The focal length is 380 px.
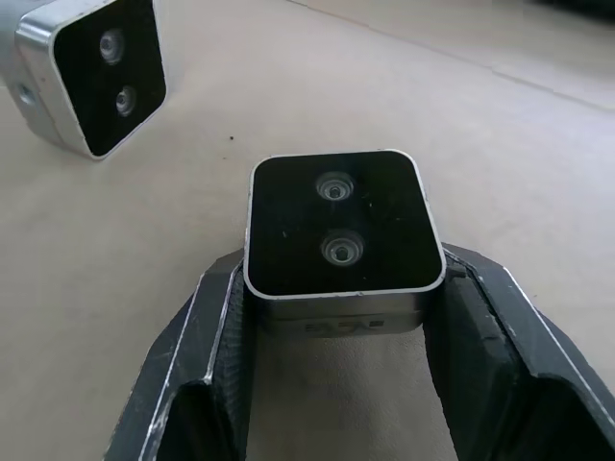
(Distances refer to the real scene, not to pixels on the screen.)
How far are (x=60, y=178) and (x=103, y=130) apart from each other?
2.2 centimetres

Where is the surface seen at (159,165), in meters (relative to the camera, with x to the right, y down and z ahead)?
(-0.052, -0.023, 0.139)

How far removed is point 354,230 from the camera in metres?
0.083

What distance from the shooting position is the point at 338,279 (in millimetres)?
75

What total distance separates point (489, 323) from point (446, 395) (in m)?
0.020

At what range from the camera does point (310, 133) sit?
161mm

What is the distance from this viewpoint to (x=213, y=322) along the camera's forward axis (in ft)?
0.212

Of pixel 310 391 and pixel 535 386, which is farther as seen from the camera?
pixel 310 391

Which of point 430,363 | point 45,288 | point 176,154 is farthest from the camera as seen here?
point 176,154

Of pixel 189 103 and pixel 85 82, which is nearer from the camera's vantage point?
pixel 85 82

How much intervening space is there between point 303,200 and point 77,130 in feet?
0.292

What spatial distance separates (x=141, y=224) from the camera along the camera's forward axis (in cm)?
12.2

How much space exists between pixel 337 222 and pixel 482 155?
11.2cm

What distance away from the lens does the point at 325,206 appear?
8.7 centimetres

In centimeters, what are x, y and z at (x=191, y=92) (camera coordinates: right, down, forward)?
(-4.9, -6.1, 17.0)

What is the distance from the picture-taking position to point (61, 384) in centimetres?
9.0

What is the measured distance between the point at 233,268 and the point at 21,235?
0.256 ft

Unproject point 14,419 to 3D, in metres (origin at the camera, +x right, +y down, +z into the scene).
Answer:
(-0.064, 0.042, 0.084)

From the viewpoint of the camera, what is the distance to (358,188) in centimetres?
9.0

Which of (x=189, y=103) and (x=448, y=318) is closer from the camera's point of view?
(x=448, y=318)

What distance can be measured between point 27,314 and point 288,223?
0.247ft

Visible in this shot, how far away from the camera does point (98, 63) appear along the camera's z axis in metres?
0.124

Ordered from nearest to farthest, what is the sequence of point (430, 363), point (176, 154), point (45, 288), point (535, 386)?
point (535, 386)
point (430, 363)
point (45, 288)
point (176, 154)
